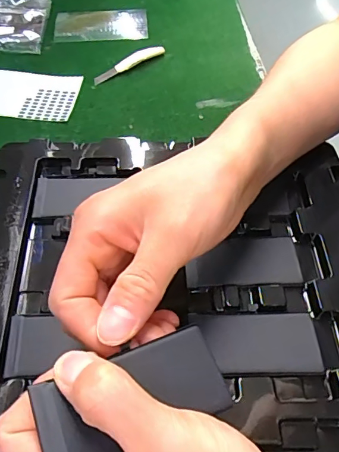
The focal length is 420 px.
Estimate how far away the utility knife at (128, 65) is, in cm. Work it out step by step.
Edge pixels: (93, 81), (164, 47)
Real size across the view ≈ 8.4 cm
Size in the image = √((164 − 93)² + (81 − 47)²) = 79 px
Depth = focal length × real size ÷ size in the image = 420 × 8.4 ÷ 79 = 44.7 cm
